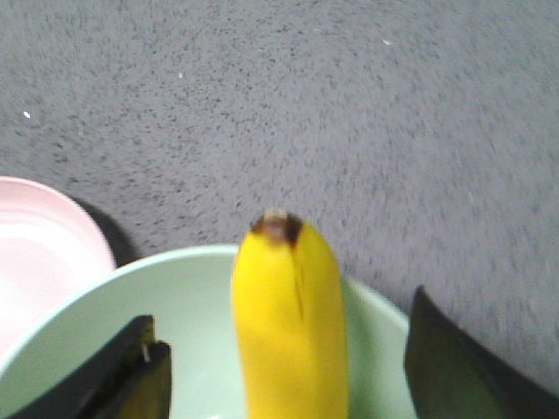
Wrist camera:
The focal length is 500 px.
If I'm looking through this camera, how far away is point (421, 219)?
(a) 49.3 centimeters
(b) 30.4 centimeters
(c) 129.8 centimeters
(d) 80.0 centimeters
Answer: b
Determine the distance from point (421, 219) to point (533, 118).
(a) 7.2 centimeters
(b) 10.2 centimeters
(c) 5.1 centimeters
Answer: b
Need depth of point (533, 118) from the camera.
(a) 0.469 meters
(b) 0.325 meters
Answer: b
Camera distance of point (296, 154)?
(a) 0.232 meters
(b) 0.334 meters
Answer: b
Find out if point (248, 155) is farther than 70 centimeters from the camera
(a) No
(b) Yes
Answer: a
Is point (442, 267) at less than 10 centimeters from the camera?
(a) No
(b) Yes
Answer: a
